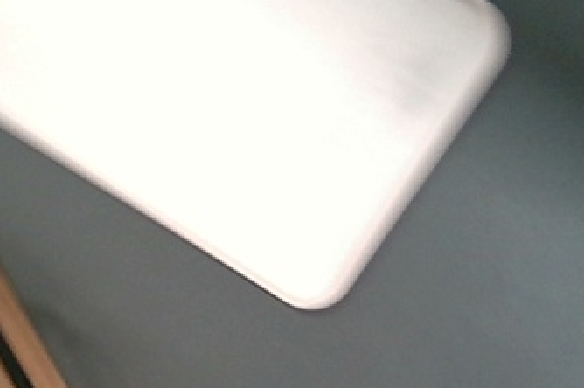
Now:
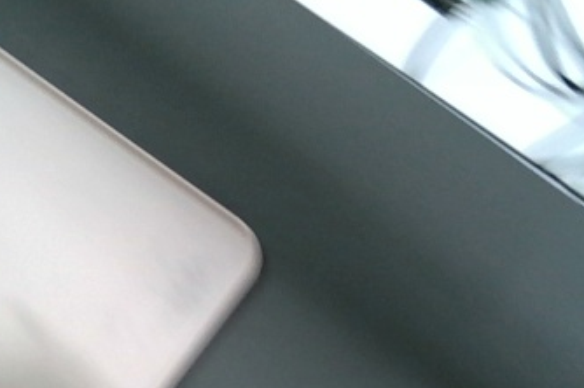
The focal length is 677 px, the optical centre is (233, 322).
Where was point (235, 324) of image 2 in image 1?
[474, 120]
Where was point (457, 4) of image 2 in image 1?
out of view
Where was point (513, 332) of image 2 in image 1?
out of view
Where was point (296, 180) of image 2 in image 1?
out of view
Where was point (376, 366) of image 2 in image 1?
out of view
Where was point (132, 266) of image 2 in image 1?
[354, 64]
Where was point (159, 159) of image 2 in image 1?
out of view
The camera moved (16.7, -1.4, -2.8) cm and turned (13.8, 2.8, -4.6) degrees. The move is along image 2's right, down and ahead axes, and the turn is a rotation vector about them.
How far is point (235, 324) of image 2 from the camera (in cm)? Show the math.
Match in image 1: (474, 120)
Lens distortion: small
Without the rotation = (474, 120) rotated by (-13.8, -2.8, 4.6) degrees = (437, 308)
Parallax in x = 437 - 235 = 202 px
Pixels from centre = 437 - 233 = 204 px
Depth = (focal length * move right - pixels from centre * move ahead) / parallax = (677 * 16.7 - 204 * (-2.8)) / 202 = (11305.9 - (-571.2)) / 202 = 11877.1 / 202 = 58.8 cm
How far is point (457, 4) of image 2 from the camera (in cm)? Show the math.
Match in image 1: out of view, so can't triangulate
Estimated depth ~ 59.2 cm
